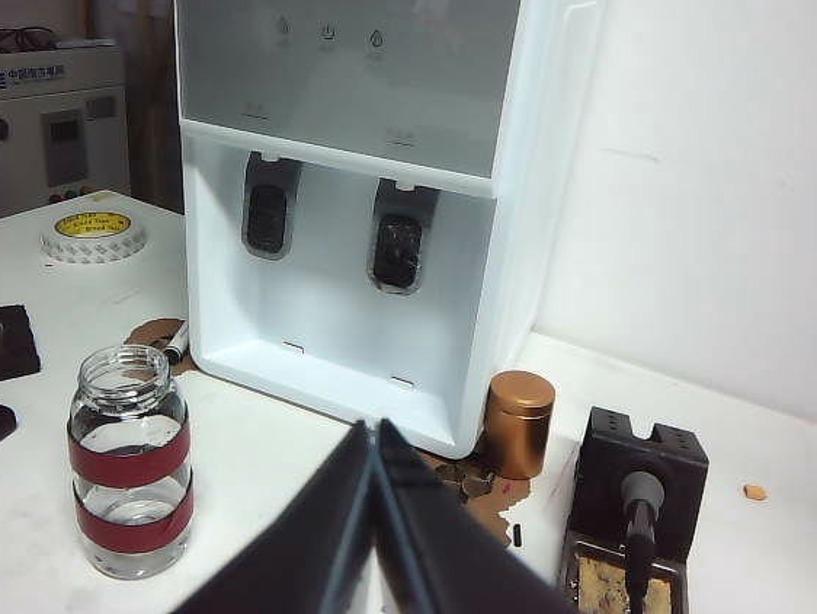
The length of the bottle @ (130, 424) is about 13 centimetres.
